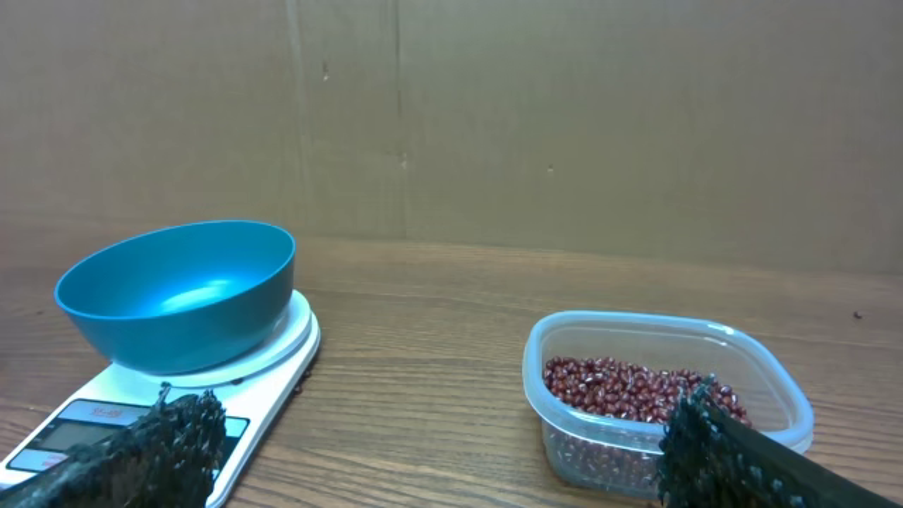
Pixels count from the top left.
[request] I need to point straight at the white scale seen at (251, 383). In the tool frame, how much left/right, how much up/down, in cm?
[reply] 15.0 cm to the left and 16.3 cm down.
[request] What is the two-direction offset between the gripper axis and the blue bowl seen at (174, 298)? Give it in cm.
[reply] 25.1 cm to the left and 13.9 cm down.
